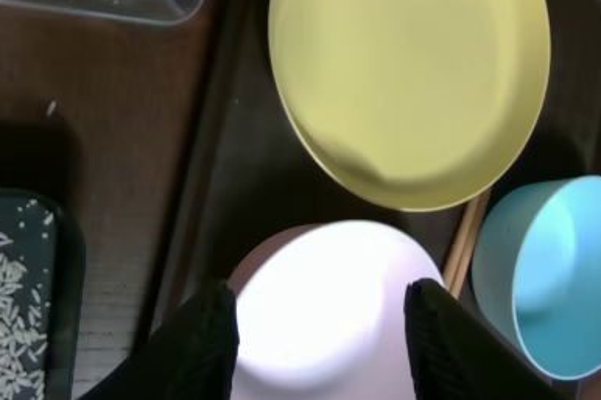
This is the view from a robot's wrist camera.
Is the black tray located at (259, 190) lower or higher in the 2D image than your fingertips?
higher
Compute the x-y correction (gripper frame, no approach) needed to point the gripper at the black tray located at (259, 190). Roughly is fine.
left by 0.03 m, down by 0.07 m
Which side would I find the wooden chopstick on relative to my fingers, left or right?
right
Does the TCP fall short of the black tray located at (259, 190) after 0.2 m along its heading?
no
